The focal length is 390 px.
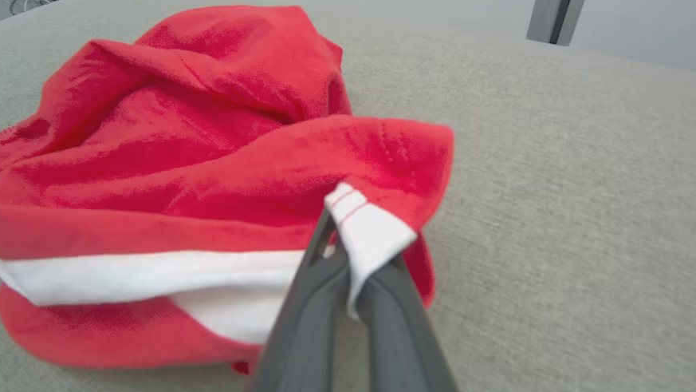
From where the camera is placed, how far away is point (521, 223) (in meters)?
0.173

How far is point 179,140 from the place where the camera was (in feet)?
0.538

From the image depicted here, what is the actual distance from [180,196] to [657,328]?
0.577ft

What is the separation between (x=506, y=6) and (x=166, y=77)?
0.574m

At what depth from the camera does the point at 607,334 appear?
0.447ft

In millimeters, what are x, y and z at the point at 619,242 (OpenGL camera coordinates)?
(115, -20, -163)

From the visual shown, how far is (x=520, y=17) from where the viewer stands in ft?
1.910

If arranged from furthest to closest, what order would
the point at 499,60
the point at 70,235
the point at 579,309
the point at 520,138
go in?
the point at 499,60 → the point at 520,138 → the point at 579,309 → the point at 70,235

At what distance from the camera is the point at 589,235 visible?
16.6cm

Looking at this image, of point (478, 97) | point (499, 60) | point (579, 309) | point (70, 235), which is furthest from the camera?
point (499, 60)

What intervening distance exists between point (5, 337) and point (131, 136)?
9.7cm

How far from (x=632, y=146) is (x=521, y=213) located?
9.2cm

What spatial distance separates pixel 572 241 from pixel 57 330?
206mm

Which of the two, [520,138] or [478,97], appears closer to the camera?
[520,138]

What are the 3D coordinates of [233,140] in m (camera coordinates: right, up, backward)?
(-0.049, 0.024, -0.169)

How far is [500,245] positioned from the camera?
0.165m

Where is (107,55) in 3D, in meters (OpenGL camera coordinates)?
(-0.113, 0.066, -0.181)

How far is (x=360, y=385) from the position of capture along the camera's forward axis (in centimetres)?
13.4

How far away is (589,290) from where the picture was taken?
0.148 m

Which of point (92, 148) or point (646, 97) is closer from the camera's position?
point (92, 148)

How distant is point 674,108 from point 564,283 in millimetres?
181

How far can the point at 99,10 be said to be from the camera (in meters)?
0.438
